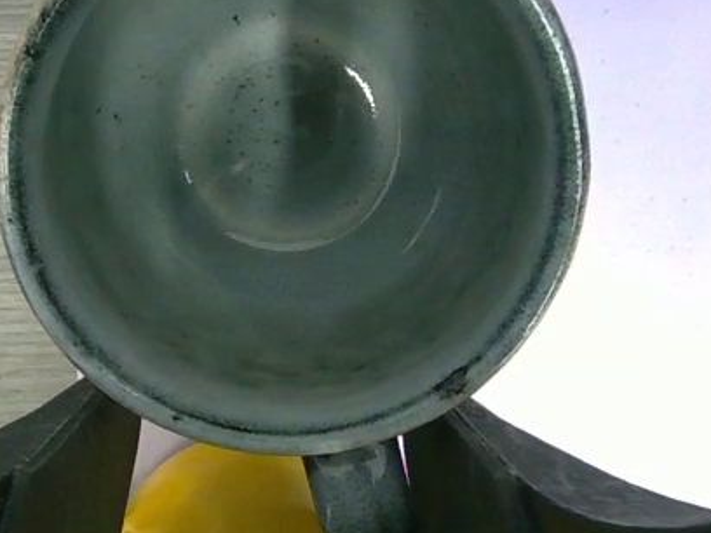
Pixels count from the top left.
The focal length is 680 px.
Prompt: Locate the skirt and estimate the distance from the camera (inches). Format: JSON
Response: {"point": null, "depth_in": null}

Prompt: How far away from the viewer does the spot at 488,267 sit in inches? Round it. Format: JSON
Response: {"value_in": 4}

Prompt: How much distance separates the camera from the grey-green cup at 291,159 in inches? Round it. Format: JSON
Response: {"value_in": 5}

